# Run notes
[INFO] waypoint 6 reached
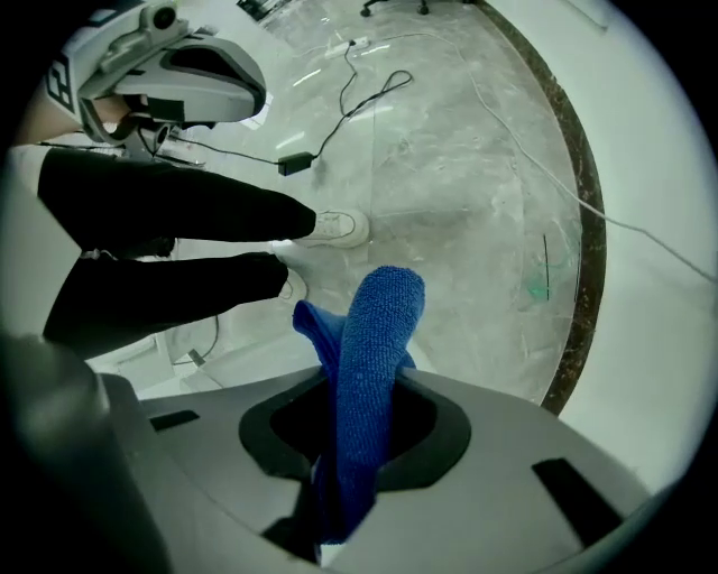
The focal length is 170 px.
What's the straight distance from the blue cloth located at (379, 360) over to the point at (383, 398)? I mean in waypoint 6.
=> 2 centimeters
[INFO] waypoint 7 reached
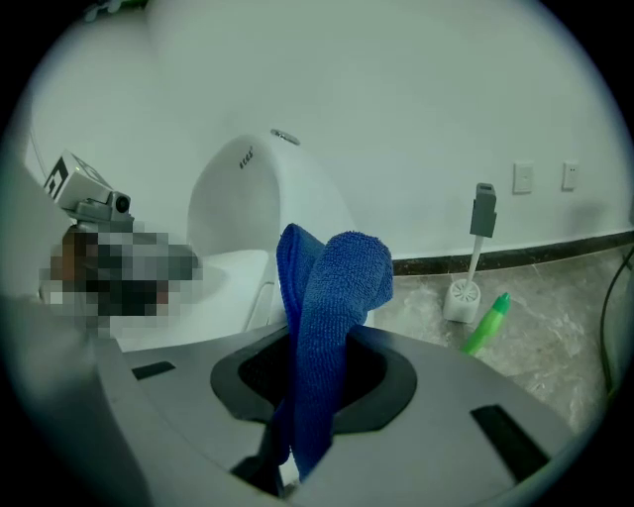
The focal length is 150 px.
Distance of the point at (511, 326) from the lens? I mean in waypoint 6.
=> 34 centimeters
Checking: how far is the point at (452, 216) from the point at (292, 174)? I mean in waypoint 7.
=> 51 centimeters
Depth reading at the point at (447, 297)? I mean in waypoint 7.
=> 38 centimeters
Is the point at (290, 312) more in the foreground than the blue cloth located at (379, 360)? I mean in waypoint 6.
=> No
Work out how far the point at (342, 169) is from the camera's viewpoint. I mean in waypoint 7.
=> 45 centimeters
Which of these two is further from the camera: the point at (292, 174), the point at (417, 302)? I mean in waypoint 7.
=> The point at (417, 302)
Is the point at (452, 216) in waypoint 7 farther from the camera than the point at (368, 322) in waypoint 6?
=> Yes
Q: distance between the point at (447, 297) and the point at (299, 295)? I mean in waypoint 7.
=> 53 centimeters
